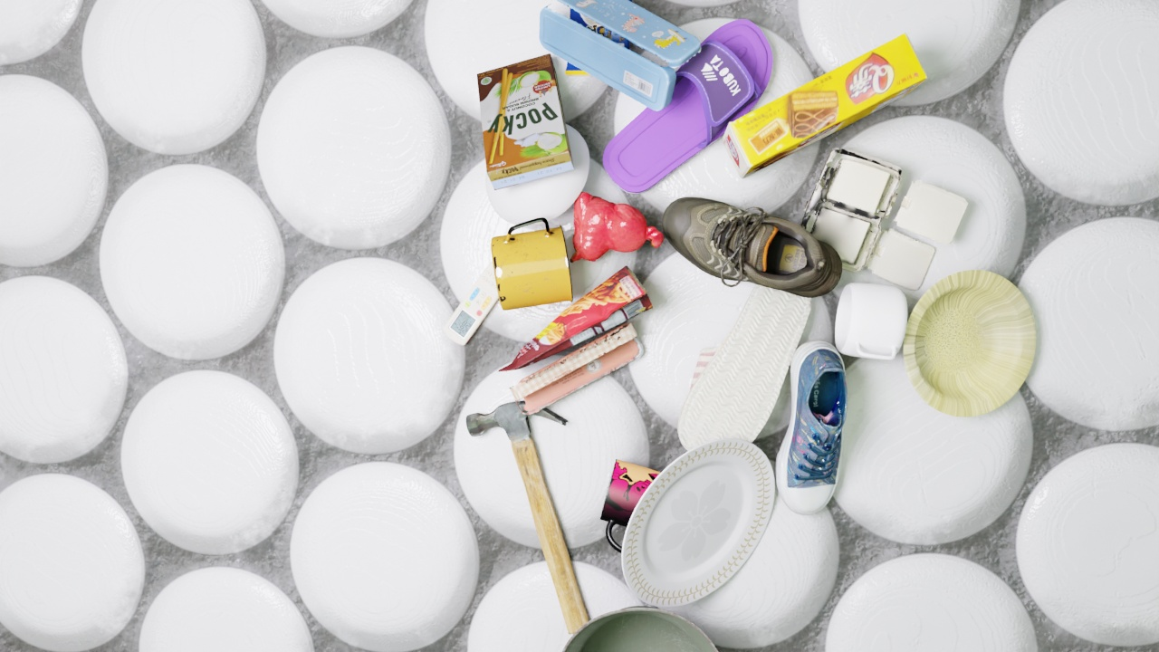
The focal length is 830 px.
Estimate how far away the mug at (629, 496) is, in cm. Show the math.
Edge pixels: (649, 467), (611, 546)
Real size parallel to the image plane: about 11.5 cm
Size in pixels = sqrt((649 - 611)^2 + (546 - 467)^2) = 88 px
Depth = focal length * real size / size in pixels = 830 * 11.5 / 88 = 108.5 cm
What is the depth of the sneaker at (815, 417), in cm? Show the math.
Edge pixels: (823, 342), (800, 514)
Real size parallel to the image plane: about 21.9 cm
Size in pixels = sqrt((823 - 800)^2 + (514 - 342)^2) = 174 px
Depth = focal length * real size / size in pixels = 830 * 21.9 / 174 = 104.5 cm
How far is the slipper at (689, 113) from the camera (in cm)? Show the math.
Edge pixels: (763, 34), (619, 186)
Real size parallel to the image plane: about 26.6 cm
Size in pixels = sqrt((763 - 619)^2 + (186 - 34)^2) = 209 px
Depth = focal length * real size / size in pixels = 830 * 26.6 / 209 = 105.6 cm
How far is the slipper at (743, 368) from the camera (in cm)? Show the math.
Edge pixels: (760, 286), (692, 449)
Real size parallel to the image plane: about 23.2 cm
Size in pixels = sqrt((760 - 692)^2 + (449 - 286)^2) = 177 px
Depth = focal length * real size / size in pixels = 830 * 23.2 / 177 = 108.8 cm
